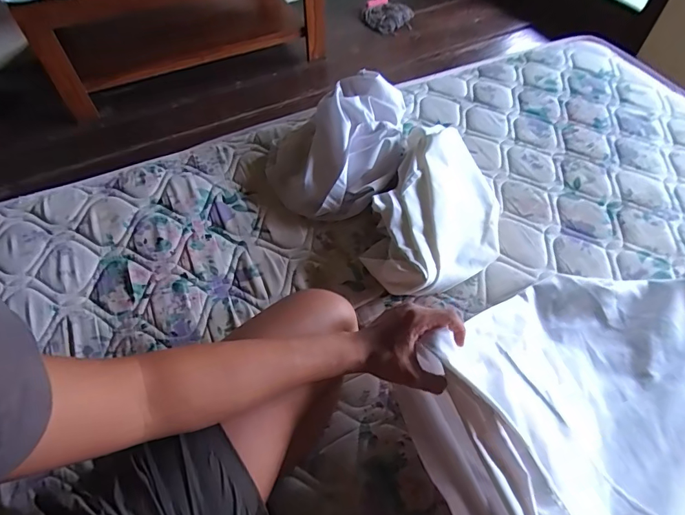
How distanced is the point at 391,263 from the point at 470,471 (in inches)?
12.42

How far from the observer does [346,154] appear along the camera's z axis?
0.84 metres

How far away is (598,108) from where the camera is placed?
3.397ft

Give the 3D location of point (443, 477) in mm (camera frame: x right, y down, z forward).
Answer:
(120, 261, 515)

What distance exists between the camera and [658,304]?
0.69m

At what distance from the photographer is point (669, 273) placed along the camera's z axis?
75.8 cm

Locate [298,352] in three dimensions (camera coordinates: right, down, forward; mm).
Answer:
(-48, 104, 477)

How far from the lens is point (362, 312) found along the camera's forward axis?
2.348 ft

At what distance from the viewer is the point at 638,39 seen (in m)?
2.11

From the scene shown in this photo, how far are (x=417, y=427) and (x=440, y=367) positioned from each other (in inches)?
3.36

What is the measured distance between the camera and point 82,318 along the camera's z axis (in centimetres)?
69.8

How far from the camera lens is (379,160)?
33.24 inches

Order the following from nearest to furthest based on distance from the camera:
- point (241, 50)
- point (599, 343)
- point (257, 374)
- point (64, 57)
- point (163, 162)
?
point (257, 374) → point (599, 343) → point (163, 162) → point (64, 57) → point (241, 50)

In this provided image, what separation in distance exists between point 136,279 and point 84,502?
0.38m

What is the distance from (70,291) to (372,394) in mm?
526

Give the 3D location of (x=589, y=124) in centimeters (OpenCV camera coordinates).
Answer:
(57.0, -30.6, 100.0)

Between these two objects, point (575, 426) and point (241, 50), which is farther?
point (241, 50)

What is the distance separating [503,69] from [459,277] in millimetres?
728

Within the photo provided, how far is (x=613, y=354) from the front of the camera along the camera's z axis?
645 millimetres

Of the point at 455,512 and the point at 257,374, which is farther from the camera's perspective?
the point at 455,512

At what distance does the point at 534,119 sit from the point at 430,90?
0.25 m

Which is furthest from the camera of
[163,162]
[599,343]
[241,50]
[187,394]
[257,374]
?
[241,50]

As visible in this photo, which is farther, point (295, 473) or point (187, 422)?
point (295, 473)
